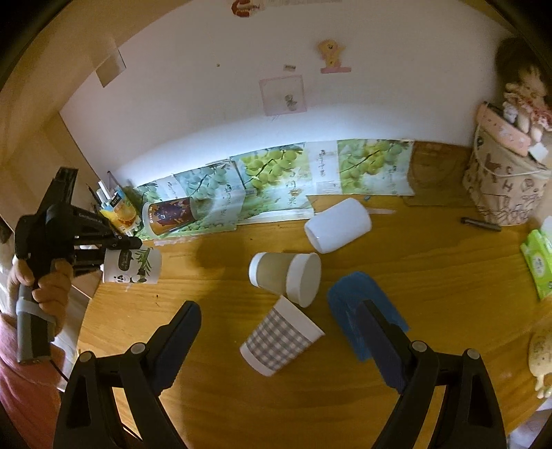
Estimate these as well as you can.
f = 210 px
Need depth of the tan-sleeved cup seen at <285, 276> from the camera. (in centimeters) 26.3 centimeters.
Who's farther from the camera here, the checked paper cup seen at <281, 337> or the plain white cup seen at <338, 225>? The plain white cup.
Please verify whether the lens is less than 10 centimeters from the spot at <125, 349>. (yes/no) No.
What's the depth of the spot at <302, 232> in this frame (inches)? 14.8 inches.
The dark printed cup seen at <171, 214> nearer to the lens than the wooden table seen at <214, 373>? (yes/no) No.
